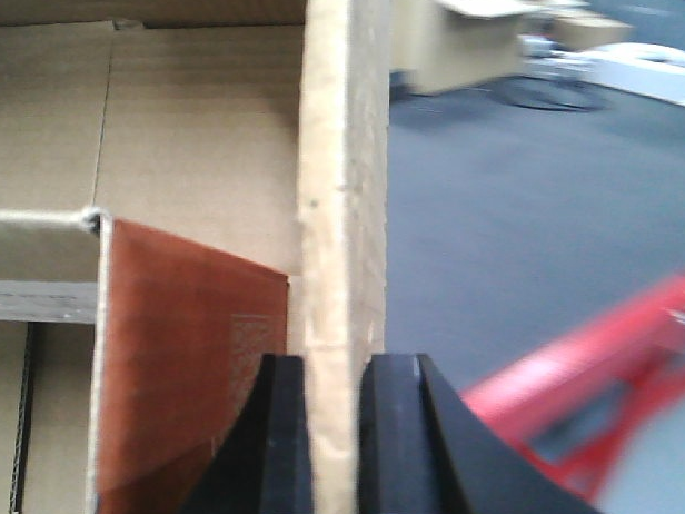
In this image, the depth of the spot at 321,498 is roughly 80 millimetres.
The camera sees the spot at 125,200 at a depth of 297 millimetres.
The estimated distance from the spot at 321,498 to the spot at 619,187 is 1008 millimetres.
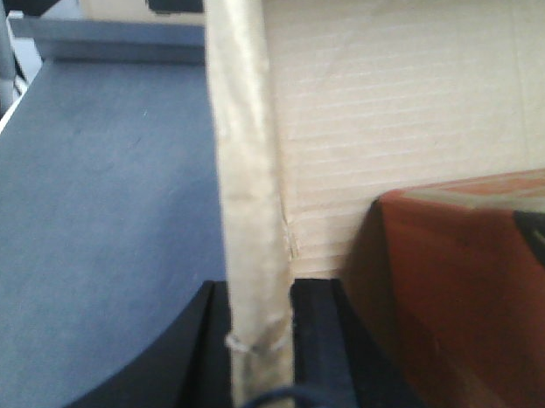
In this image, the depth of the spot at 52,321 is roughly 497 millimetres.
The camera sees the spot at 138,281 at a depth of 539 millimetres.
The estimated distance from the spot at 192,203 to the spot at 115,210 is 107 millimetres.
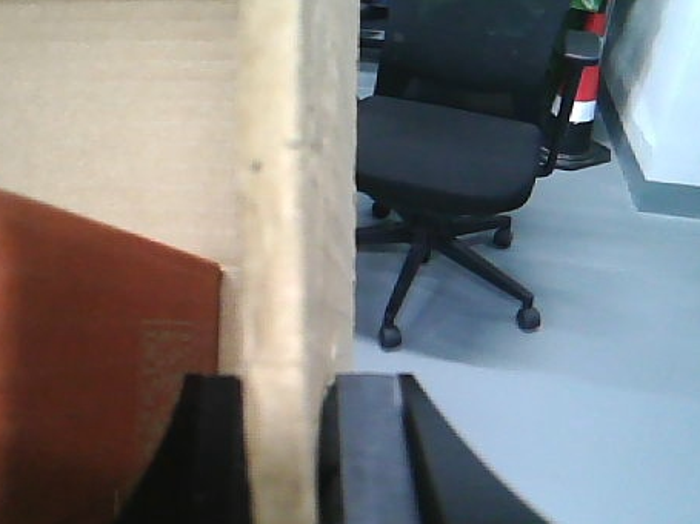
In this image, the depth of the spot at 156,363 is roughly 167 millimetres.
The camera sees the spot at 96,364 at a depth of 139 millimetres.
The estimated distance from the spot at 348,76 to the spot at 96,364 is 79 millimetres.
